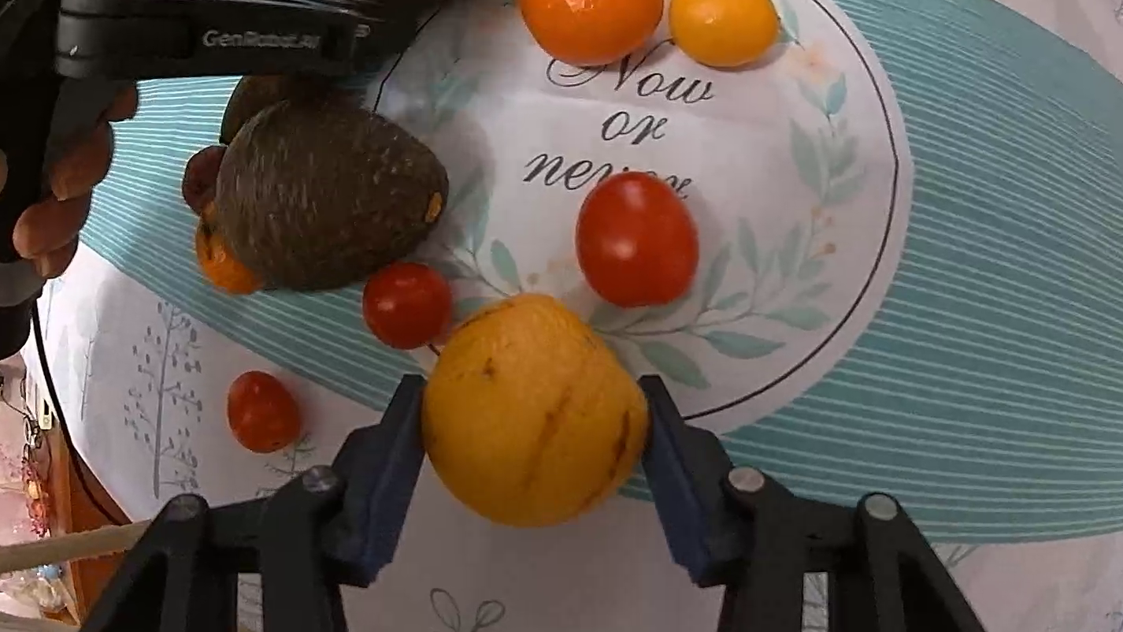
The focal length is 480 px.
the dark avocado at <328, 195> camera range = 12.5cm
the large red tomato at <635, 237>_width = 3.2cm
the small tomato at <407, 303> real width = 2.8cm
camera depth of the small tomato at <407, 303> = 13.6cm
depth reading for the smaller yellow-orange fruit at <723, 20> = 12.6cm
